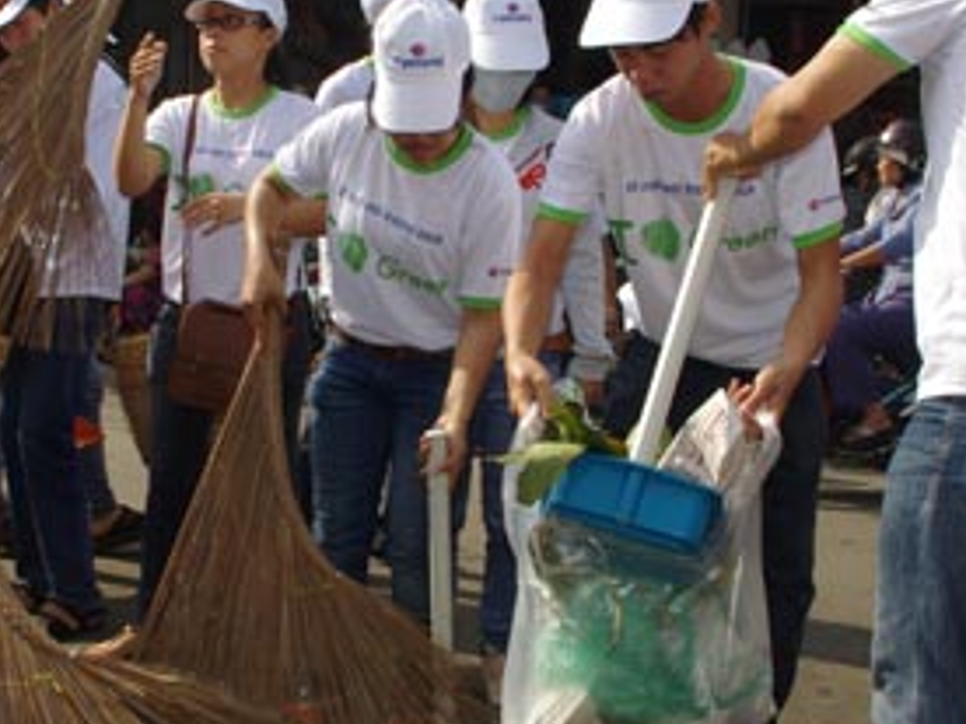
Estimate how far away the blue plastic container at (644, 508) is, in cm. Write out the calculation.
Opposite edges: (560, 476), (716, 527)
Physical size ≈ 27.2 cm
Size in pixels = √((716 − 560)² + (527 − 476)²) = 164 px
Focal length ≈ 1890 px
Distance = focal length × physical size / size in pixels = 1890 × 27.2 / 164 = 313.5 cm
